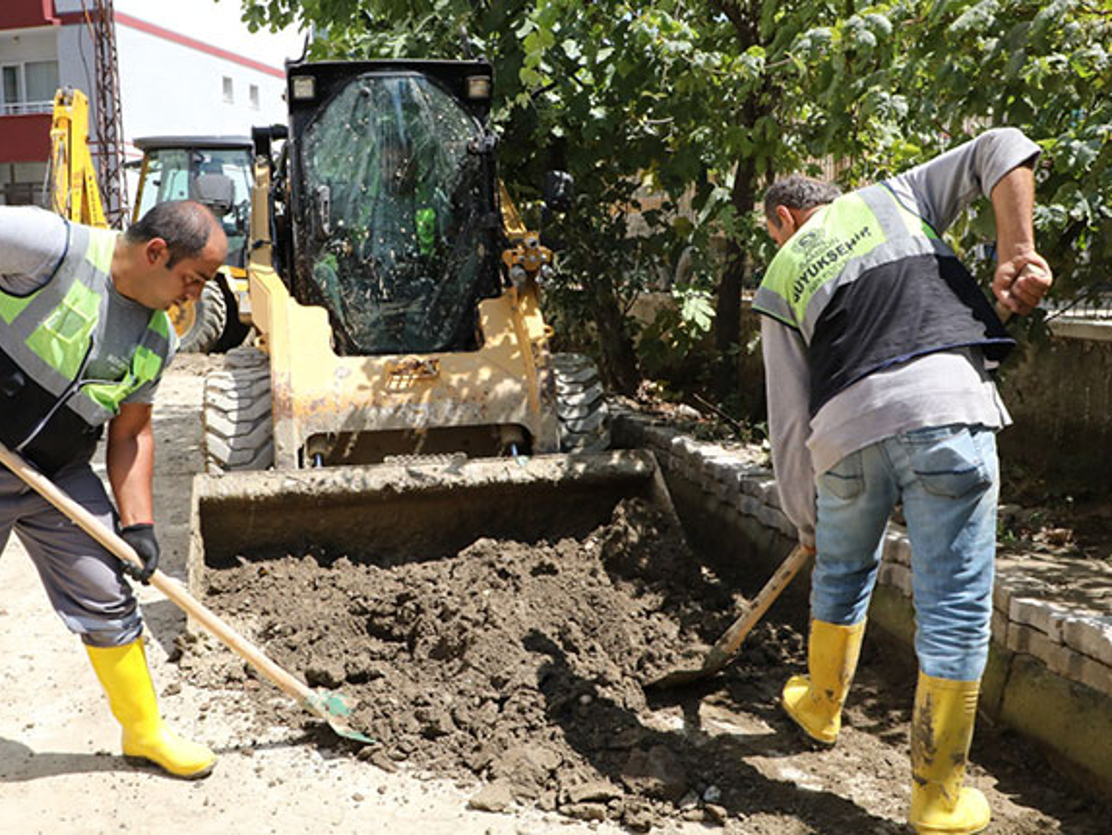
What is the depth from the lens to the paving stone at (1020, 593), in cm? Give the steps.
Opposite edges: (994, 588), (1048, 598)
Real size parallel to the image plane: about 18.6 cm
Size in pixels = sqrt((1048 - 994)^2 + (598 - 588)^2) = 55 px
Focal length: about 1120 px
Depth = focal length * real size / size in pixels = 1120 * 18.6 / 55 = 378.8 cm
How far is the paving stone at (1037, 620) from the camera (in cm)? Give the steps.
Opposite edges: (1008, 601), (1061, 628)
Real size parallel to the image plane: about 18.3 cm
Size in pixels = sqrt((1061 - 1008)^2 + (628 - 601)^2) = 59 px
Depth = focal length * real size / size in pixels = 1120 * 18.3 / 59 = 347.4 cm
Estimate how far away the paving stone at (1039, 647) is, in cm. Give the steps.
Opposite edges: (1007, 624), (1062, 651)
Real size parallel to the image plane: about 19.0 cm
Size in pixels = sqrt((1062 - 1007)^2 + (651 - 624)^2) = 61 px
Depth = focal length * real size / size in pixels = 1120 * 19.0 / 61 = 348.9 cm
